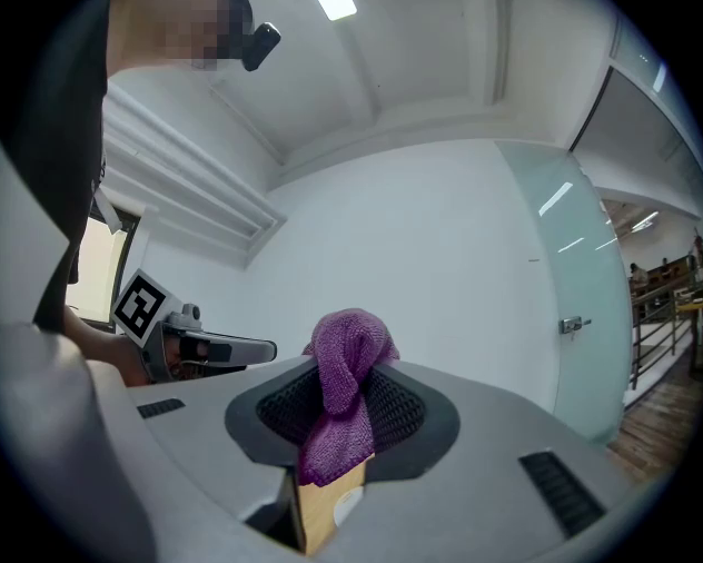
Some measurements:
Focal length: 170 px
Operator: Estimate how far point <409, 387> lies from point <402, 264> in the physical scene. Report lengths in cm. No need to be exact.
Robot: 101
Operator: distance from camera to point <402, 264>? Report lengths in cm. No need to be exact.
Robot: 102
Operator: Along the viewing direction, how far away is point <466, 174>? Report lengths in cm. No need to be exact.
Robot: 95
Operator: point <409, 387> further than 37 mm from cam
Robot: yep
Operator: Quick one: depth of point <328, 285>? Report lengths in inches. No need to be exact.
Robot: 46
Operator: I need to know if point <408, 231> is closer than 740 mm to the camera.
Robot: nope
